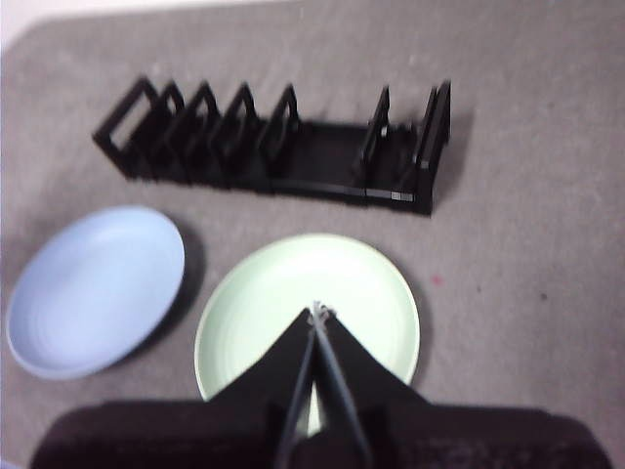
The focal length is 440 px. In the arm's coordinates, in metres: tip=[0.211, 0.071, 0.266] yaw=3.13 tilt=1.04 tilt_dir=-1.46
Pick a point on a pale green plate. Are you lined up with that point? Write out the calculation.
Pale green plate: at (337, 271)
Spot straight below the gripper: below the picture
Gap right in the picture ≈ -0.031 m
Gap up in the picture ≈ 0.177 m
Picture right, in the arm's axes = (cos(yaw), sin(yaw)) = (cos(3.13), sin(3.13)) = (-1.000, 0.012)
Picture up, in the arm's axes = (-sin(yaw), cos(yaw)) = (-0.012, -1.000)
Move = gap right * picture right + gap up * picture up = -0.031 * (-1.000, 0.012) + 0.177 * (-0.012, -1.000) = (0.029, -0.177) m
New position = tip + move = (0.211, 0.071) + (0.029, -0.177) = (0.240, -0.106) m
Length of the move = sqrt(0.029^2 + (-0.177)^2) = 0.179 m
Lined up (within 0.02 m)? 0.179 >= 0.02, so no
